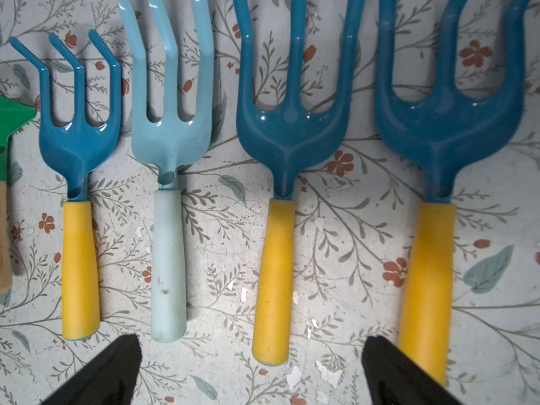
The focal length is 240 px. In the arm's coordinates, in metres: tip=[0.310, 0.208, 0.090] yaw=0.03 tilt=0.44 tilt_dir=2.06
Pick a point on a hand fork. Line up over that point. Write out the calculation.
Hand fork: pixel (449, 129)
Going straight down, the gripper lands at: (276, 286)
Offset right in the image ~ 0.097 m
Offset up in the image ~ 0.090 m
Image right, in the arm's axes = (cos(yaw), sin(yaw)) = (cos(0.03), sin(0.03)) = (1.000, 0.030)
Image up, in the arm's axes = (-sin(yaw), cos(yaw)) = (-0.030, 1.000)
Move = offset right * image right + offset up * image up = 0.097 * (1.000, 0.030) + 0.090 * (-0.030, 1.000) = (0.094, 0.093) m
Goal = tip + move = (0.310, 0.208) + (0.094, 0.093) = (0.404, 0.301) m
Length of the move = sqrt(0.094**2 + 0.093**2) = 0.132 m
Already lined up (within 0.02 m)? 0.132 >= 0.02, so no
